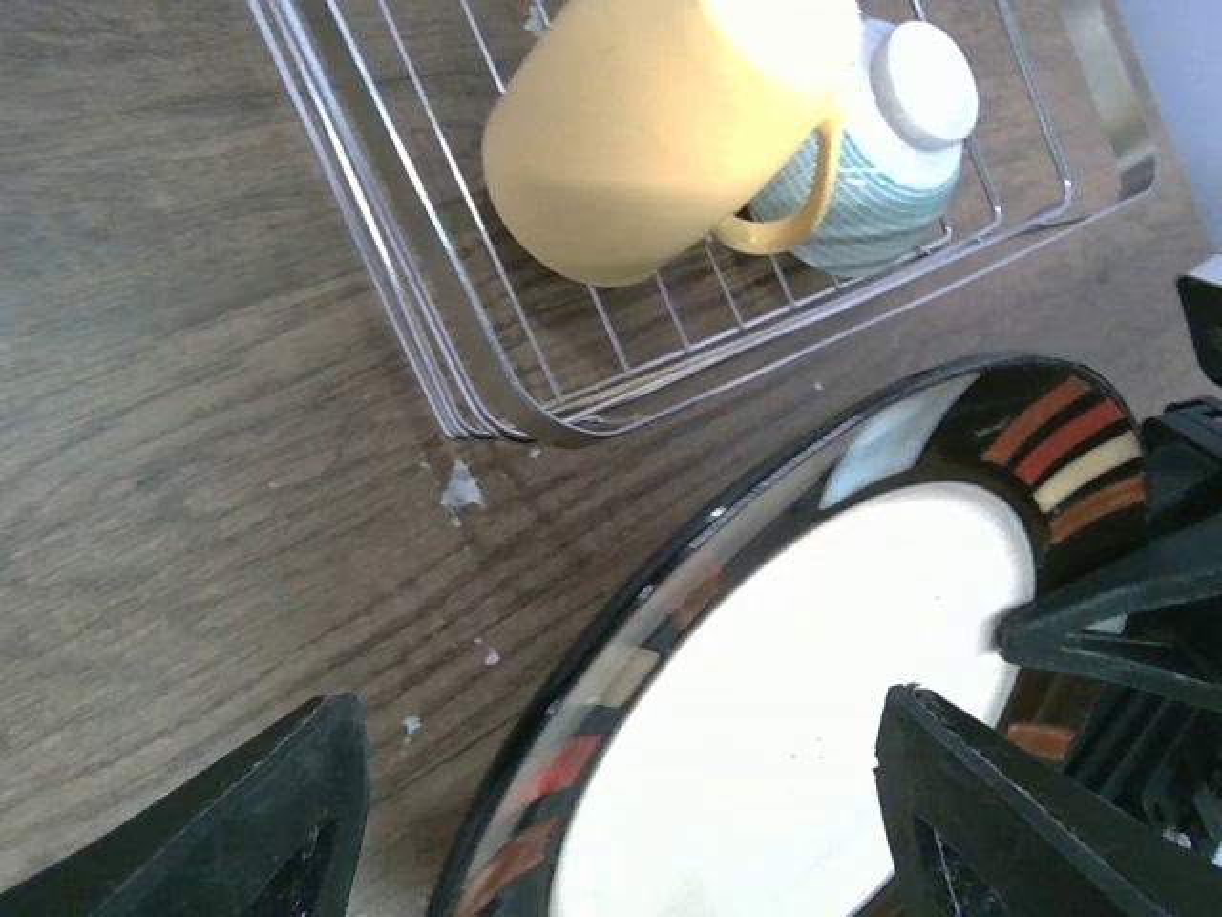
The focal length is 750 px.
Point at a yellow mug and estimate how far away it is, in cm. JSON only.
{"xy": [652, 113], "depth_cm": 19.1}
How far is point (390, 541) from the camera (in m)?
0.245
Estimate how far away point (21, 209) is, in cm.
21.0
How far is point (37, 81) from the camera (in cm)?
21.7
